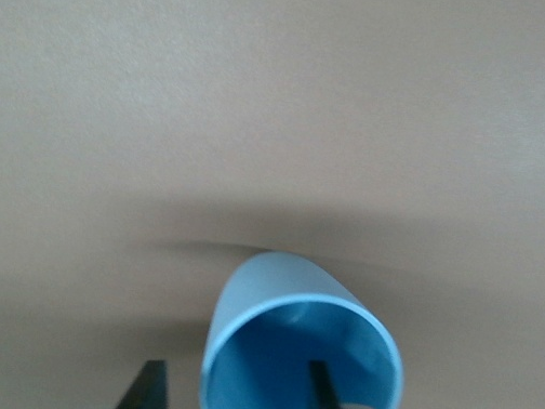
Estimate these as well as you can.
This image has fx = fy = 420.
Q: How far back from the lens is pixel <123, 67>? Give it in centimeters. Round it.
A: 22 cm
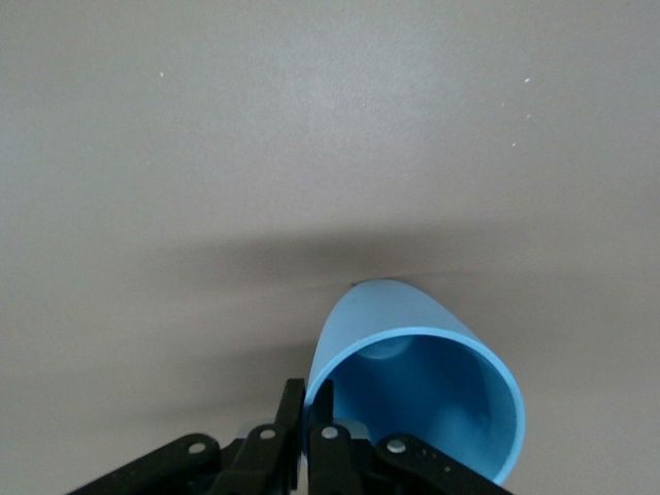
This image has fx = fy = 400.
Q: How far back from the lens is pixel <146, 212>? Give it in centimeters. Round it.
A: 22 cm
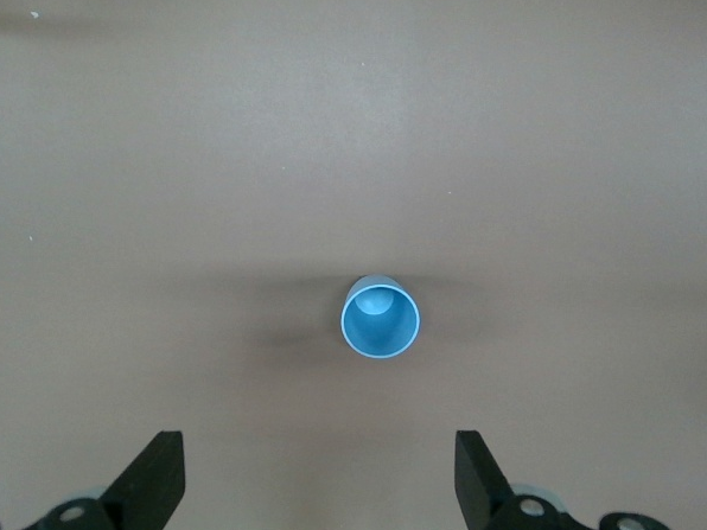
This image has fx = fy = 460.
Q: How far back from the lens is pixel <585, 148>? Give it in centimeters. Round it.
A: 53 cm
